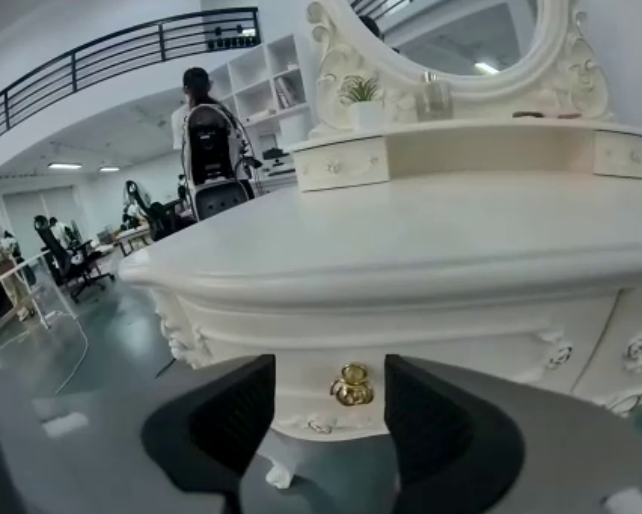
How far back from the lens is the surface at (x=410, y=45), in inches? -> Seen from the camera, the surface at (x=410, y=45) lies at a depth of 13.7 in.
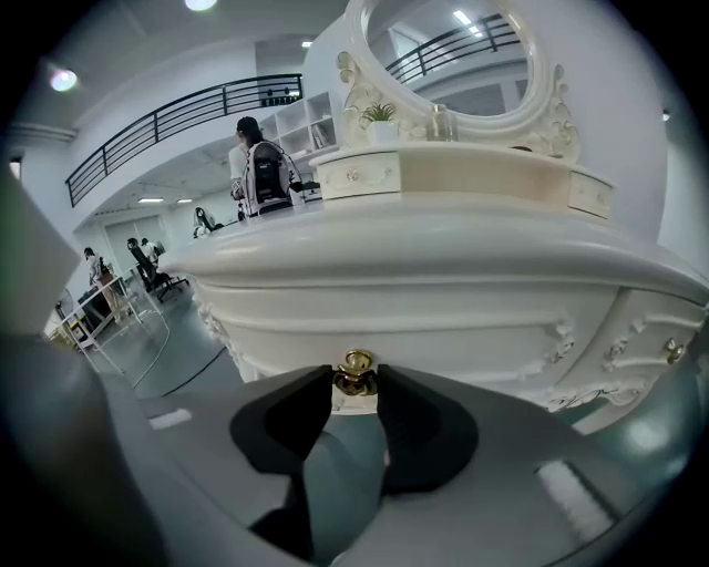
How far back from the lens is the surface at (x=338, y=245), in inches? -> Seen from the camera, the surface at (x=338, y=245) lies at a depth of 2.4 in.
